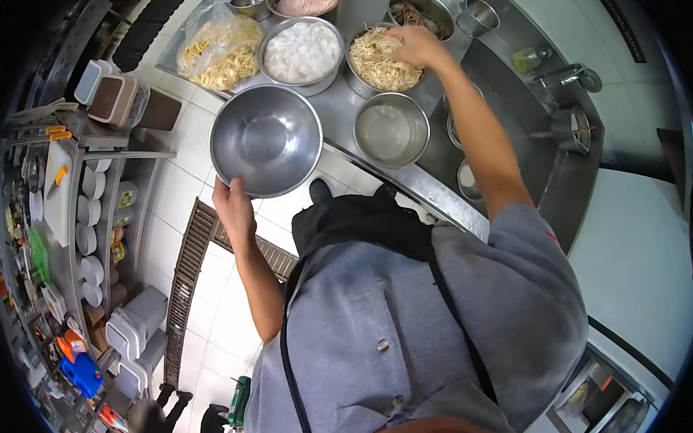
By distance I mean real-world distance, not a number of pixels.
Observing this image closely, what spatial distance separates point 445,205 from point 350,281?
43.8 cm

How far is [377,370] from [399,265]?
0.12 m

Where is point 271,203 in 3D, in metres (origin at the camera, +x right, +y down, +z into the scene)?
(-0.438, -0.079, 1.332)

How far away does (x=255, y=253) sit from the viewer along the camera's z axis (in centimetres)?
37.5

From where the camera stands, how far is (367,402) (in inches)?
5.58

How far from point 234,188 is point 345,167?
3.584ft

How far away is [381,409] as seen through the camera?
0.438 feet

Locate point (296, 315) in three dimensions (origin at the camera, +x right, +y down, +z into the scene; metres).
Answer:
(-0.058, 0.114, 0.251)

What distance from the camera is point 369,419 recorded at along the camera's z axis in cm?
11.8

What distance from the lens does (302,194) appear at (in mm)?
1313

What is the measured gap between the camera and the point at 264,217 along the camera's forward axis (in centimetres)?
133.6

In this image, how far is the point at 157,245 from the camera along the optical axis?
1.29m

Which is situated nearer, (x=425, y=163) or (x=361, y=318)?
(x=361, y=318)

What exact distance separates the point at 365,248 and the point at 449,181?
56.8 cm

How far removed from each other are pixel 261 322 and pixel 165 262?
153.6 centimetres

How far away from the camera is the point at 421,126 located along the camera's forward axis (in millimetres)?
458

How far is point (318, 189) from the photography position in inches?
51.05

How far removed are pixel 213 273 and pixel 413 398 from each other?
1615 mm

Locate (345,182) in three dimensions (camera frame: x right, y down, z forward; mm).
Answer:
(-6, -196, 1347)
